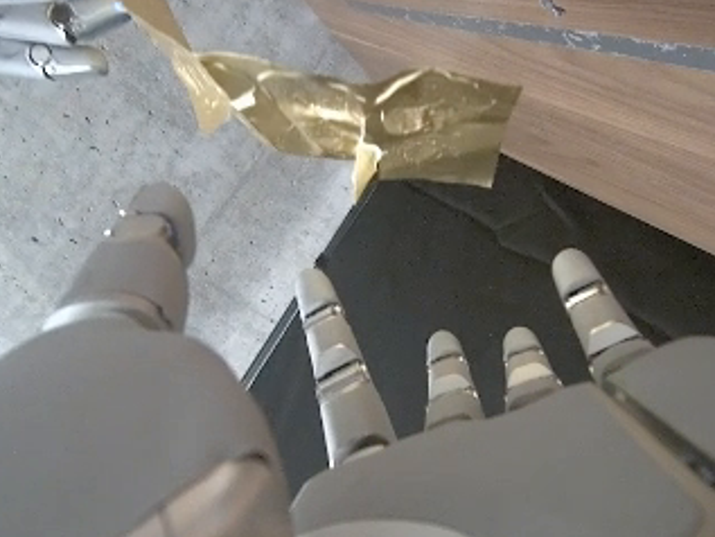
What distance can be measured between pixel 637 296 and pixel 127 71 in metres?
0.813

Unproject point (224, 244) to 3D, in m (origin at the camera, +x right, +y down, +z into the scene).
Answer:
(-0.268, -0.041, 1.033)

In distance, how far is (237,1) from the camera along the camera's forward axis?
2.904 feet

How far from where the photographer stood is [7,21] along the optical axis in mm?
235

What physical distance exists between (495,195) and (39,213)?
0.751 meters

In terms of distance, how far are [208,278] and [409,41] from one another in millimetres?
608

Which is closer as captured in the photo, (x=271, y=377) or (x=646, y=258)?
(x=646, y=258)

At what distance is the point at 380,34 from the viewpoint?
0.737 metres

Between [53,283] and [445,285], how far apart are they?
0.698m

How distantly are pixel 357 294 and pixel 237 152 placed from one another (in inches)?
13.30

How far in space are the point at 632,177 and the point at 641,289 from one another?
0.417 ft

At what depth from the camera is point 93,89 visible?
0.837 meters

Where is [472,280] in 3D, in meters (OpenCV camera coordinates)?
(0.170, 0.018, 0.731)

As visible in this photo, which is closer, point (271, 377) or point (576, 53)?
point (576, 53)

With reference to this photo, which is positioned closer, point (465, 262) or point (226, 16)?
point (465, 262)

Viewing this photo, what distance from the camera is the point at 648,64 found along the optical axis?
33.7cm

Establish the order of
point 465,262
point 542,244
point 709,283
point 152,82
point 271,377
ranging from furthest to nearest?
point 271,377 → point 152,82 → point 465,262 → point 542,244 → point 709,283

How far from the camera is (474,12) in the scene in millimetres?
468

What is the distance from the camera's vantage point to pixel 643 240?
0.572 meters

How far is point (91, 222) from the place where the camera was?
90.8 cm

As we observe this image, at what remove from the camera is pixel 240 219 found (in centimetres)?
102.5

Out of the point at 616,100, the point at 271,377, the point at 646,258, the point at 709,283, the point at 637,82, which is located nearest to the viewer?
the point at 637,82

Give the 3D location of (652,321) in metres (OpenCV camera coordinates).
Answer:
(0.317, 0.053, 0.524)
